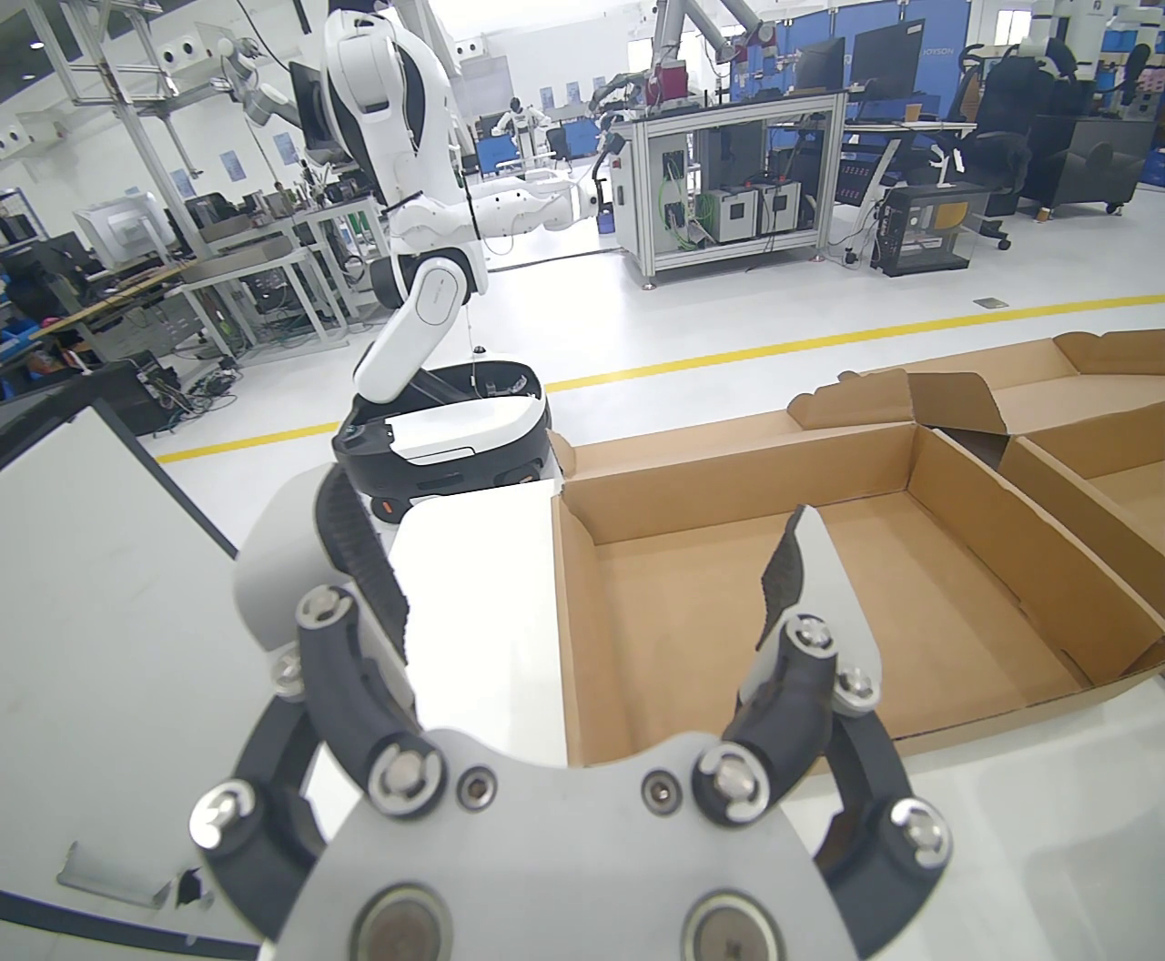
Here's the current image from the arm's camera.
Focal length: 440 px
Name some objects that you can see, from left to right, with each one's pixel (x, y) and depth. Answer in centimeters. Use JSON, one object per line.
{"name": "white desk", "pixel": [303, 256], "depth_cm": 293.3}
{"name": "black office chair", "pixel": [556, 136], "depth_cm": 432.4}
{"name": "blue partition panel", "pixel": [805, 30], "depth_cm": 268.8}
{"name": "black computer monitor", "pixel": [820, 65], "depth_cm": 250.5}
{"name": "black computer monitor", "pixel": [885, 60], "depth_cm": 210.0}
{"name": "white desk", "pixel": [895, 131], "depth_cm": 222.1}
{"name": "open cardboard box", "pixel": [986, 615], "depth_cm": 28.1}
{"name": "black office chair", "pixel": [996, 156], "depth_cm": 250.6}

